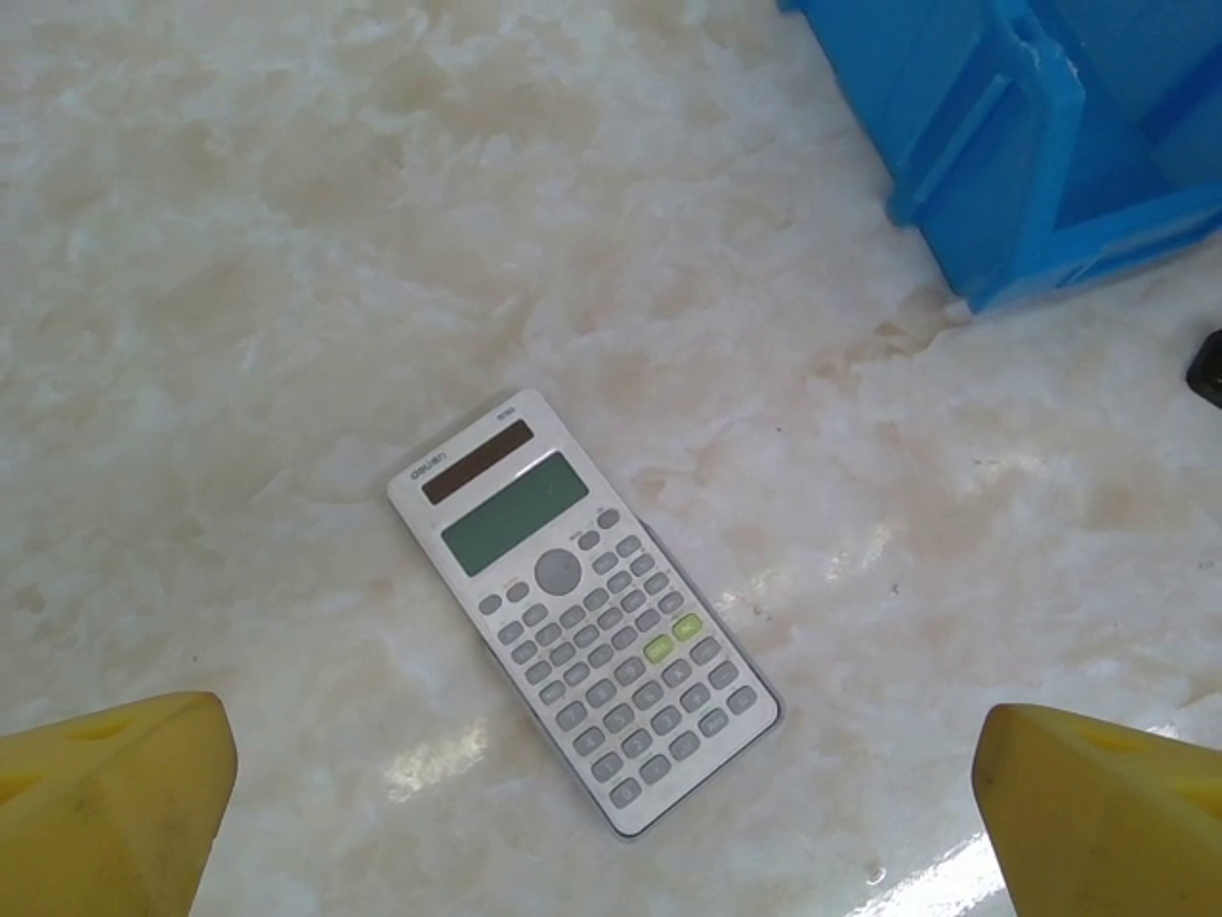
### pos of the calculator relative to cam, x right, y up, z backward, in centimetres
(0.9, -7.6, -29.2)

